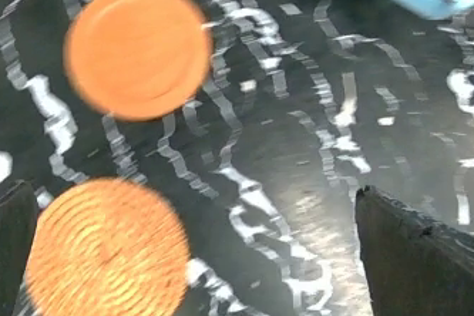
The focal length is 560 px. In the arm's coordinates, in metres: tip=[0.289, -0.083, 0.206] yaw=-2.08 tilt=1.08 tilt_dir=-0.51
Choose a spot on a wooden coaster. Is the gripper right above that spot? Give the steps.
Wooden coaster: pixel (106, 272)
Going straight down, the gripper lands at: (194, 228)
Offset right in the picture ≈ -0.052 m
Offset up in the picture ≈ -0.026 m
Picture right, in the arm's axes = (cos(yaw), sin(yaw)) = (cos(-2.08), sin(-2.08)) = (-0.487, -0.873)
Picture up, in the arm's axes = (-sin(yaw), cos(yaw)) = (0.873, -0.487)
Move = offset right × picture right + offset up × picture up = -0.052 × (-0.487, -0.873) + (-0.026) × (0.873, -0.487) = (0.003, 0.058) m
Goal = tip + move = (0.289, -0.083) + (0.003, 0.058) = (0.292, -0.025) m
Distance to move = √(0.003² + 0.058²) = 0.058 m
Lined up (within 0.02 m)? 0.058 ≥ 0.02, so no
